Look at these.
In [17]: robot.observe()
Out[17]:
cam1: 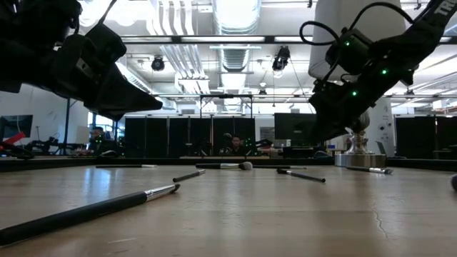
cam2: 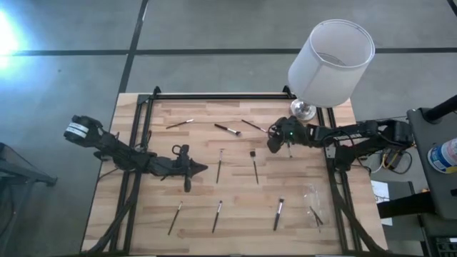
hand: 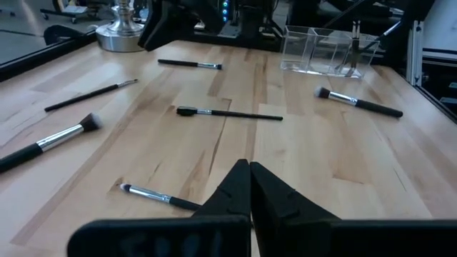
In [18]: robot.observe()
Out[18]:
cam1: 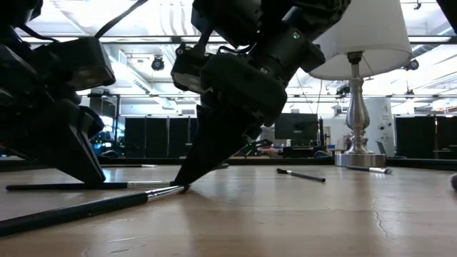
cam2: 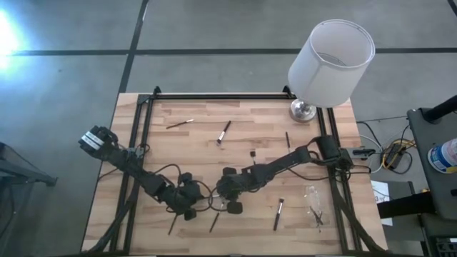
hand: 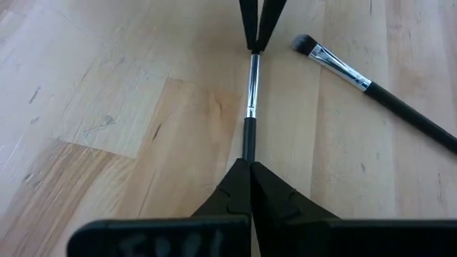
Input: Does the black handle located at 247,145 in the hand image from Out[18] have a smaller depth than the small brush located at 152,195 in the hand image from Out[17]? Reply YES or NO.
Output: YES
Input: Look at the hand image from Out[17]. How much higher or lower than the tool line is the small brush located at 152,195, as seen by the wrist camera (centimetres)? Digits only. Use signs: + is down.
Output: 7.1
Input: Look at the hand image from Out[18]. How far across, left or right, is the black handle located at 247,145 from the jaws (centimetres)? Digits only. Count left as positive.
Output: 0.2
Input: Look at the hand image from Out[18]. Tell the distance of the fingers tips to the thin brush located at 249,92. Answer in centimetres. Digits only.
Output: 4.2
